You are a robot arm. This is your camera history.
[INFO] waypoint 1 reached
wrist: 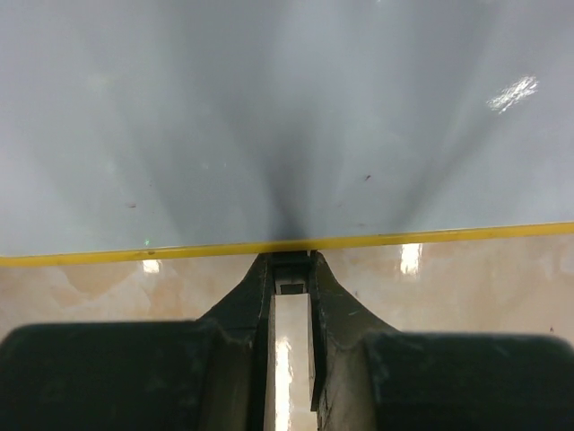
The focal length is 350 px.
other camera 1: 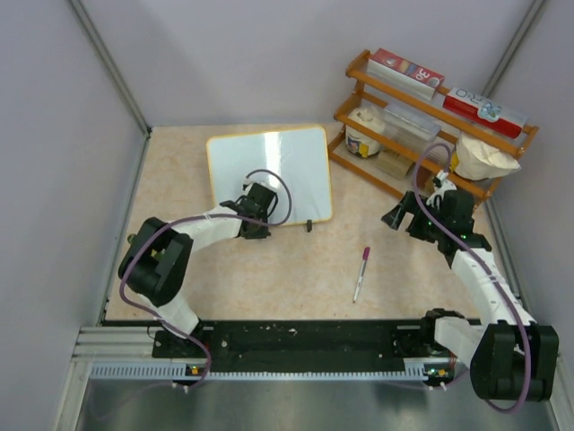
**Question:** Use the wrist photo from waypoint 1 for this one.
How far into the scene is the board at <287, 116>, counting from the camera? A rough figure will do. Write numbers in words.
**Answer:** five inches

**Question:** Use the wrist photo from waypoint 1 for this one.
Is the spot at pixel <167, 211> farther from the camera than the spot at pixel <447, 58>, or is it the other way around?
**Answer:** the spot at pixel <167, 211>

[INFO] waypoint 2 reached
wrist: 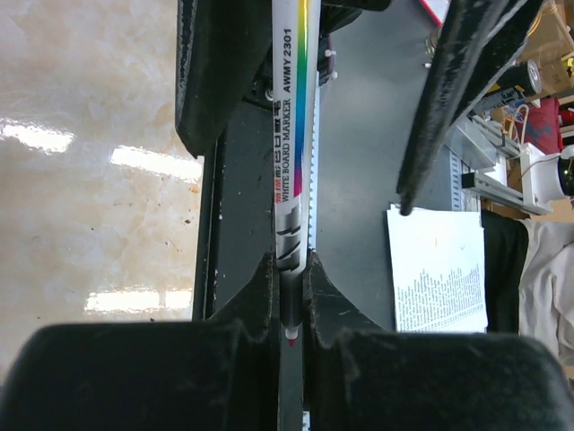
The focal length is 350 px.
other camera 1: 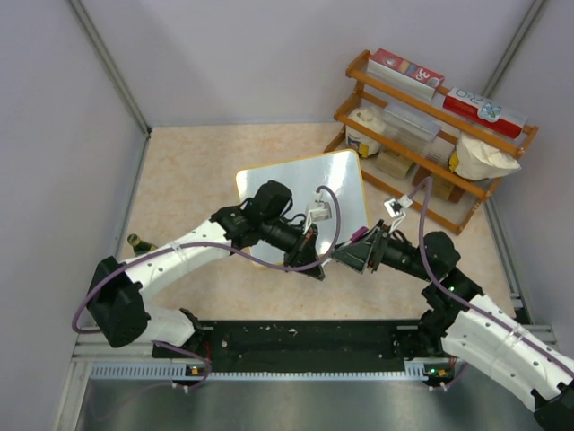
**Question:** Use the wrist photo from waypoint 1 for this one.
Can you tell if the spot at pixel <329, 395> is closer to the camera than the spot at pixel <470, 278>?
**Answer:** yes

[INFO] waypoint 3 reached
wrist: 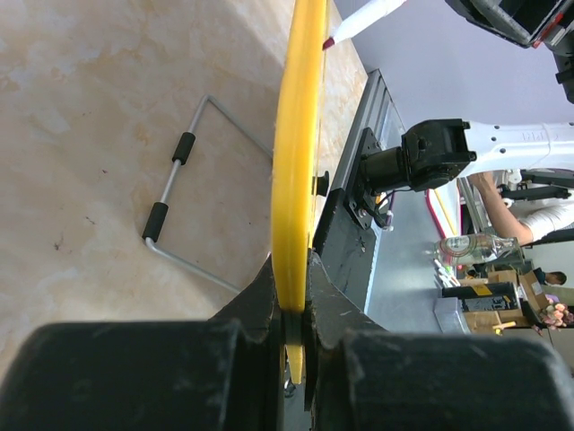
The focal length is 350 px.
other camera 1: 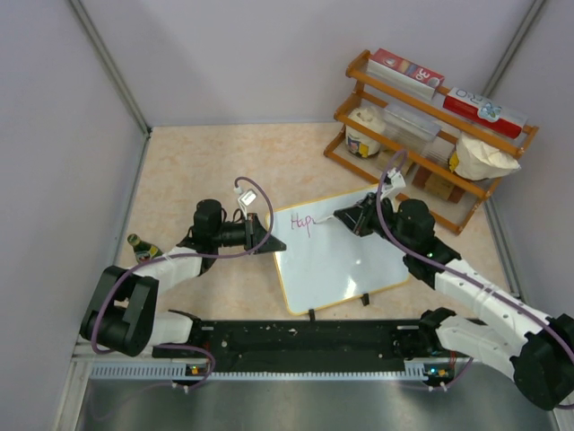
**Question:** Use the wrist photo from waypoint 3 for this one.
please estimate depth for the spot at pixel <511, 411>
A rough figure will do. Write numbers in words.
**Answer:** one inch

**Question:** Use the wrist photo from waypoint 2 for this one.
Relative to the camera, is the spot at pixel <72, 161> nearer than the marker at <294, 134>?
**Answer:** no

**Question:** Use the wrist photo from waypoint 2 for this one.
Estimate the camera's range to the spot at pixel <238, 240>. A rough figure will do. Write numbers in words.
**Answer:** fourteen inches

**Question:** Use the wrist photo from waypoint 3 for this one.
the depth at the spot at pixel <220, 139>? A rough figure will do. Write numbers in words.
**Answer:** twelve inches

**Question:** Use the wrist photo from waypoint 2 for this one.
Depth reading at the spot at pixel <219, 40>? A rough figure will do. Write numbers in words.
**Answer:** four inches

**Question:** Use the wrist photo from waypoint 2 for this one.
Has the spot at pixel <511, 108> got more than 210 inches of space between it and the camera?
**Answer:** no

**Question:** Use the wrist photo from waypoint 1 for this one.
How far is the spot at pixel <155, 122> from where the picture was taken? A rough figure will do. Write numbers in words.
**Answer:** five inches

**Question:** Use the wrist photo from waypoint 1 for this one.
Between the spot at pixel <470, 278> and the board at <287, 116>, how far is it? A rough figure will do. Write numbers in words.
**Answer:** four inches

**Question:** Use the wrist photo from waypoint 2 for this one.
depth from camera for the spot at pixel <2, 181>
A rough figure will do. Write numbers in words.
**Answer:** nine inches

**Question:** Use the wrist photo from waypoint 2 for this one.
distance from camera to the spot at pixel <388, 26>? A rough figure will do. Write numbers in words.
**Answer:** twenty-three inches

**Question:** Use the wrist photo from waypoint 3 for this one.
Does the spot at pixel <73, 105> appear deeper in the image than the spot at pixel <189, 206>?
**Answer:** no

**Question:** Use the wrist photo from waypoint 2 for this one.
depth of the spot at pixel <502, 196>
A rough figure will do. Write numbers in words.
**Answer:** thirty inches

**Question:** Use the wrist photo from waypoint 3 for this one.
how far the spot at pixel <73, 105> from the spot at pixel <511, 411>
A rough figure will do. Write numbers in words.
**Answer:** ten inches

